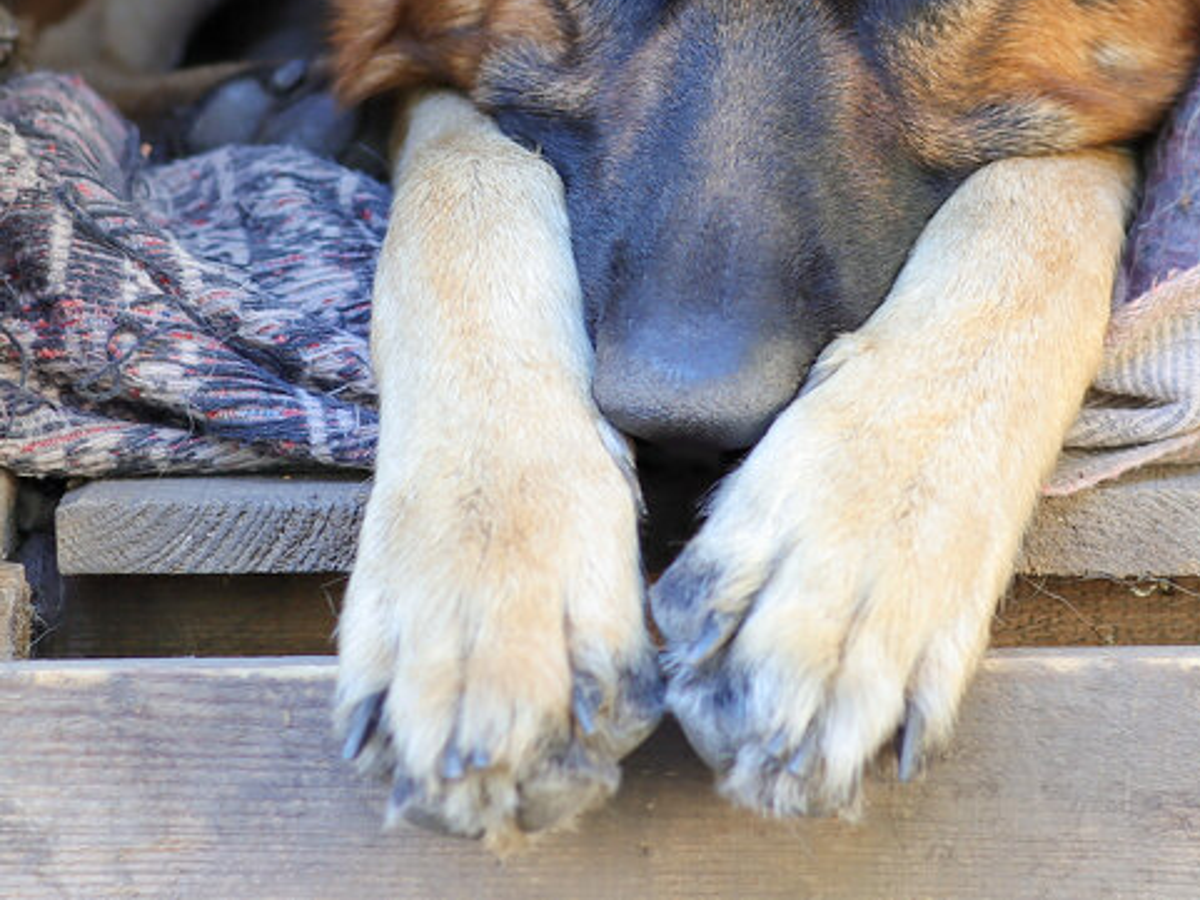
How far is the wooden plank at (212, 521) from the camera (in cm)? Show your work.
Endpoints: (55, 527), (360, 527)
Physical span ≈ 6.3 cm
Apparent span = 360 - 55 = 305 px
Focal length ≈ 5680 px
Depth = focal length × physical span / apparent span = 5680 × 6.3 / 305 = 117.3 cm
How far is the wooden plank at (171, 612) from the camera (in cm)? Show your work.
Endpoints: (57, 616), (338, 616)
Physical span ≈ 5.9 cm
Apparent span = 338 - 57 = 281 px
Depth = focal length × physical span / apparent span = 5680 × 5.9 / 281 = 119.3 cm
